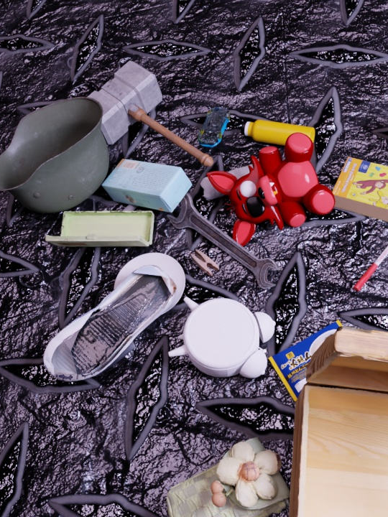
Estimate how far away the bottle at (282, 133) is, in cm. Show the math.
Edges: (244, 128), (314, 138)
Actual size across the line of sight ≈ 14.2 cm
Size in pixels = sqrt((314 - 244)^2 + (138 - 128)^2) = 71 px
Focal length ≈ 660 px
Depth = focal length * actual size / size in pixels = 660 * 14.2 / 71 = 132.0 cm
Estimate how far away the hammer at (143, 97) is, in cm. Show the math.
Edges: (131, 61), (204, 165)
Actual size across the line of sight ≈ 26.3 cm
Size in pixels = sqrt((204 - 131)^2 + (165 - 61)^2) = 127 px
Depth = focal length * actual size / size in pixels = 660 * 26.3 / 127 = 136.7 cm
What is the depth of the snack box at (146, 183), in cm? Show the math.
Edges: (107, 176), (187, 192)
Actual size across the line of sight ≈ 15.6 cm
Size in pixels = sqrt((187 - 107)^2 + (192 - 176)^2) = 82 px
Depth = focal length * actual size / size in pixels = 660 * 15.6 / 82 = 125.6 cm
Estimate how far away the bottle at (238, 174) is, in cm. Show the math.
Edges: (200, 185), (249, 170)
Actual size across the line of sight ≈ 10.0 cm
Size in pixels = sqrt((249 - 200)^2 + (185 - 170)^2) = 51 px
Depth = focal length * actual size / size in pixels = 660 * 10.0 / 51 = 129.4 cm
